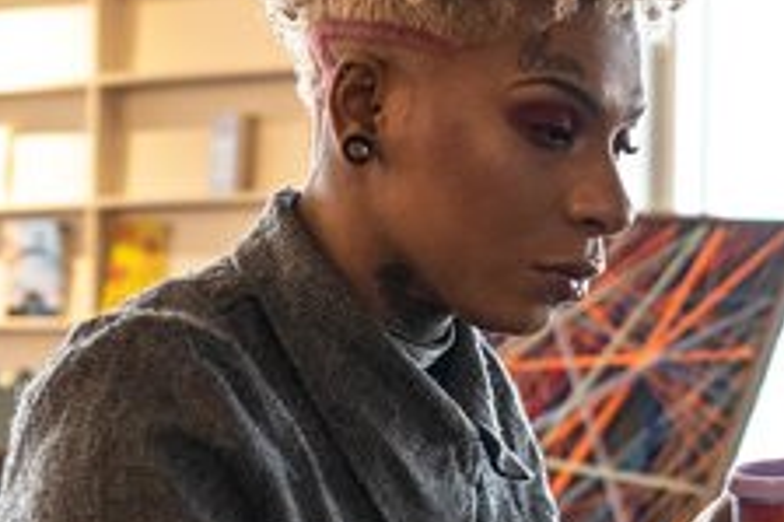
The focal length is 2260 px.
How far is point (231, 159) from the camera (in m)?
6.445
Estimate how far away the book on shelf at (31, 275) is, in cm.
692.2
